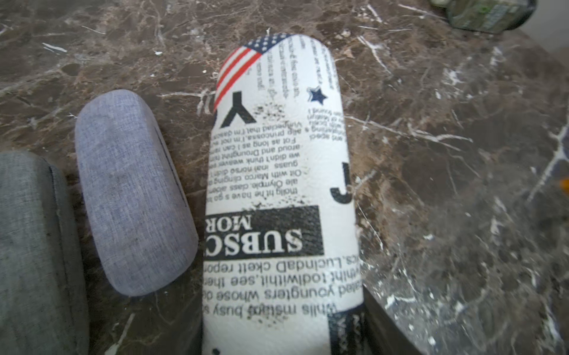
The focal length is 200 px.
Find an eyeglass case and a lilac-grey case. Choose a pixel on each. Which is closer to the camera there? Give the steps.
Eyeglass case: pixel (277, 185), depth ≈ 7.4 cm
Lilac-grey case: pixel (132, 190), depth ≈ 14.2 cm
Compare the depths: 7.4 < 14.2
Answer: eyeglass case
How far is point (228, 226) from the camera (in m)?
0.072
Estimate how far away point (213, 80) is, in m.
0.227
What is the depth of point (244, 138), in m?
0.081
